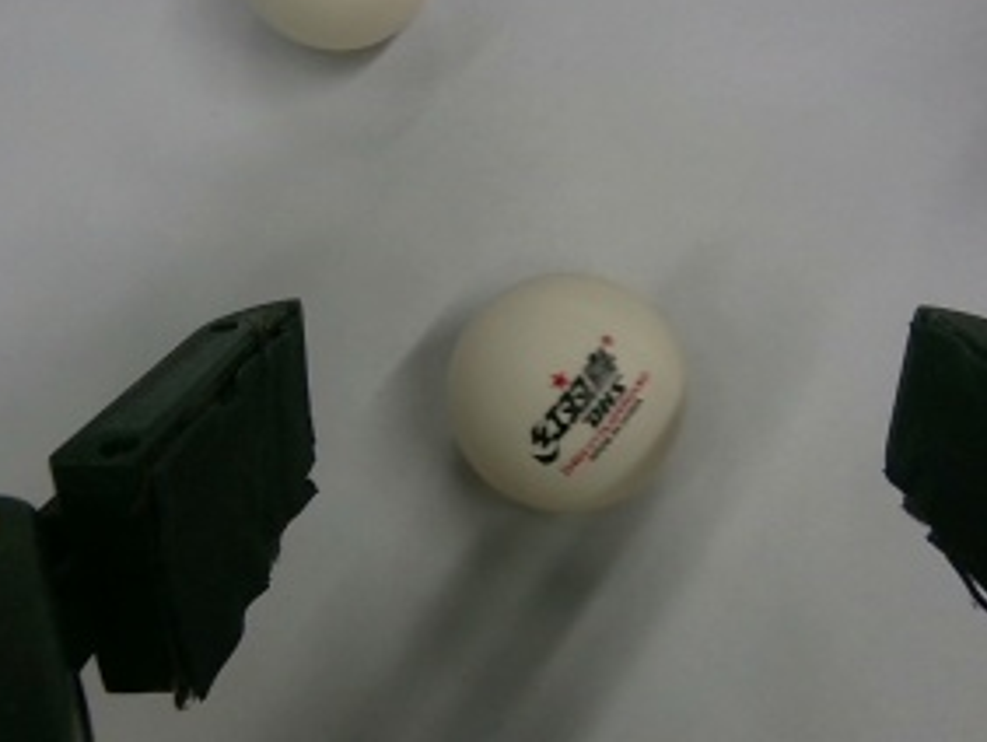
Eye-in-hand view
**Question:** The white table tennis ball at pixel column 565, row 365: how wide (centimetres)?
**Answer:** 3.7 centimetres.

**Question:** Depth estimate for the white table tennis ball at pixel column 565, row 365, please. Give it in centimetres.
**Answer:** 11.2 centimetres.

